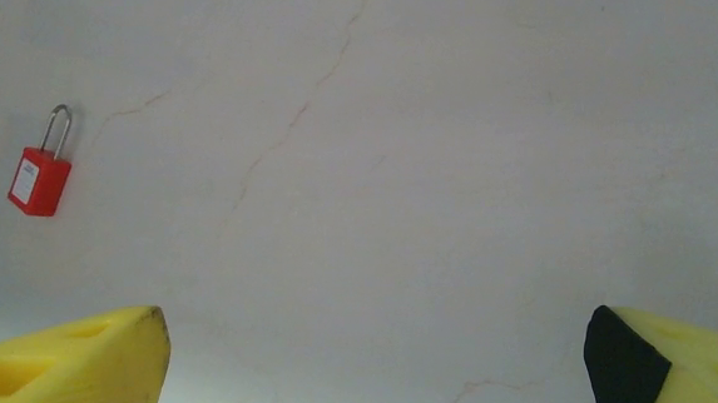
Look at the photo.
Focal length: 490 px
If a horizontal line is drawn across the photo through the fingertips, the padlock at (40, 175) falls above it.
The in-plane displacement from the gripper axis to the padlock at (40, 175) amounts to 25.9 cm to the left and 11.0 cm down.
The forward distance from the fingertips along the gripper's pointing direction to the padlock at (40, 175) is 25.7 cm.
